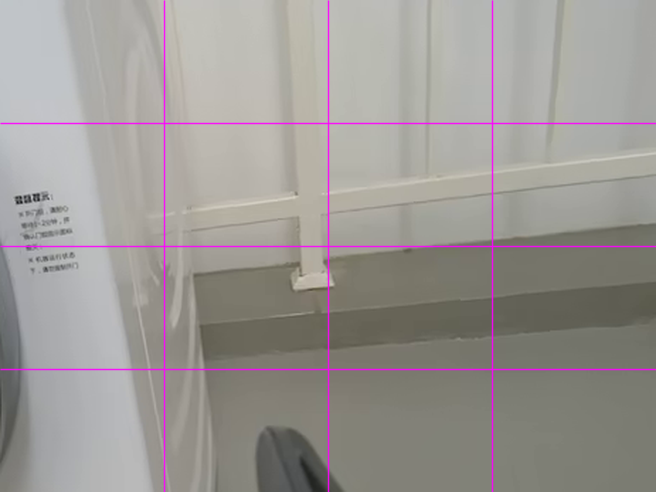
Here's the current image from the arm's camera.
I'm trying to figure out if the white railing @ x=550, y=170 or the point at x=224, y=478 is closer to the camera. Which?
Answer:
point at x=224, y=478
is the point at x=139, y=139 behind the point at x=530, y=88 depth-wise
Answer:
no
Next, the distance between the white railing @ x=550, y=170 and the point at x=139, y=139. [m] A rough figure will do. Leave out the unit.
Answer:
1.0
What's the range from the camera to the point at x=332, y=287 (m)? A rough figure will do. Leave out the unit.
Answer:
1.4
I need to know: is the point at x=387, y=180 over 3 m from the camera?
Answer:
no
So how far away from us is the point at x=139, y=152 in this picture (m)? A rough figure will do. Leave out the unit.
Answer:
0.5
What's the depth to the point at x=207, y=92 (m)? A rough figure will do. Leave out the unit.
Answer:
1.4
